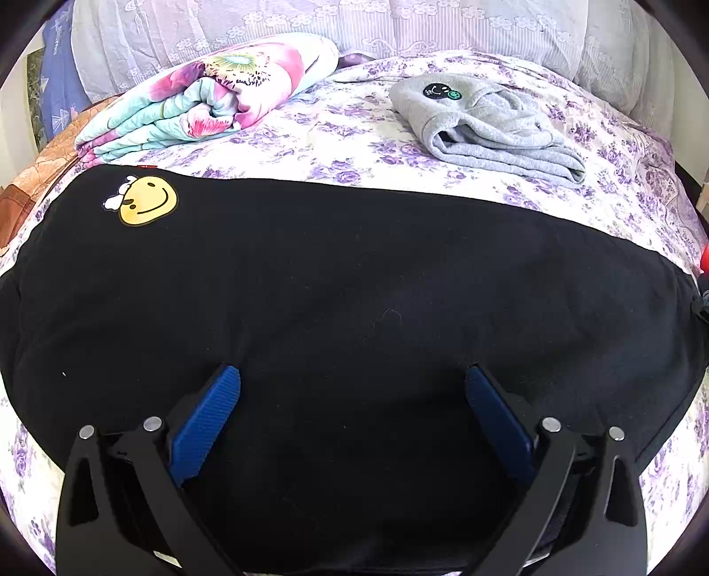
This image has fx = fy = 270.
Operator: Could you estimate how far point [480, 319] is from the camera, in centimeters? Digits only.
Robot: 11.2
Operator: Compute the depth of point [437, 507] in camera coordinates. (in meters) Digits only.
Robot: 0.072
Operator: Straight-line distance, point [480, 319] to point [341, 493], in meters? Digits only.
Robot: 0.092
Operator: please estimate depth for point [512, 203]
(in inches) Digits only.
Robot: 7.5
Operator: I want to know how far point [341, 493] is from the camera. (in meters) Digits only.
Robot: 0.076
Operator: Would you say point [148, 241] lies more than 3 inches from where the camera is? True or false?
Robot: True
